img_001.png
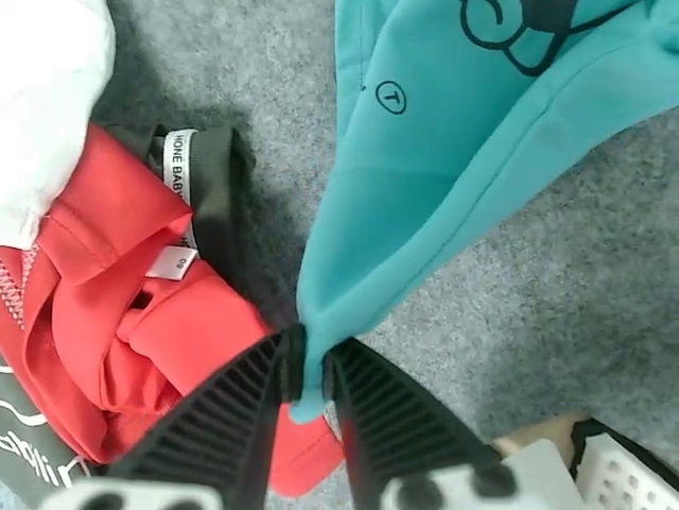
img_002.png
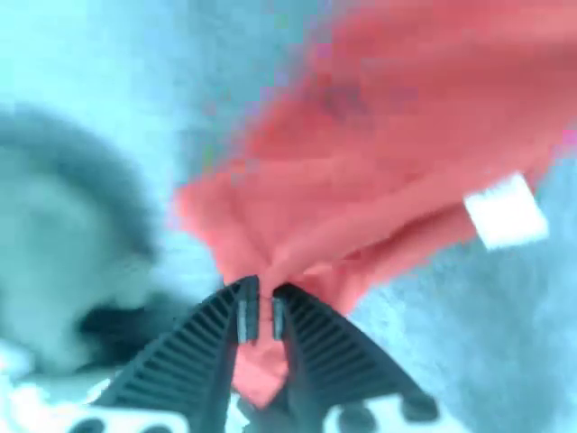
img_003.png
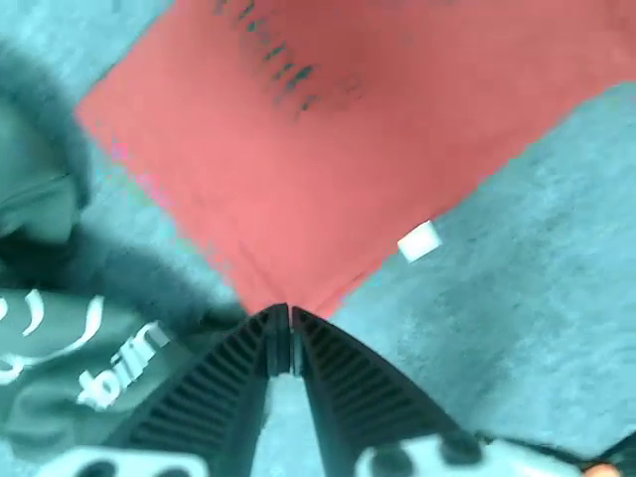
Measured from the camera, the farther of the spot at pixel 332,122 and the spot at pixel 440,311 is the spot at pixel 440,311.
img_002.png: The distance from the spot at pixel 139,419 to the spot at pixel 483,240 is 176 mm.
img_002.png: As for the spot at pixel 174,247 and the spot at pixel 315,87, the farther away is the spot at pixel 174,247.
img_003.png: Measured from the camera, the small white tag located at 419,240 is 216 mm away.
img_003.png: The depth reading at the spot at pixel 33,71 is 206 mm.
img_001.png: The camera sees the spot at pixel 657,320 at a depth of 198 mm.
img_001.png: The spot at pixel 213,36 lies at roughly 190 mm from the camera.
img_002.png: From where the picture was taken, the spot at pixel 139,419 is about 72 mm away.
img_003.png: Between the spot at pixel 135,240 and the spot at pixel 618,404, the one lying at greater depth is the spot at pixel 618,404.
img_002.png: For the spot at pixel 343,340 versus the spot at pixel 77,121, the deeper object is the spot at pixel 77,121.
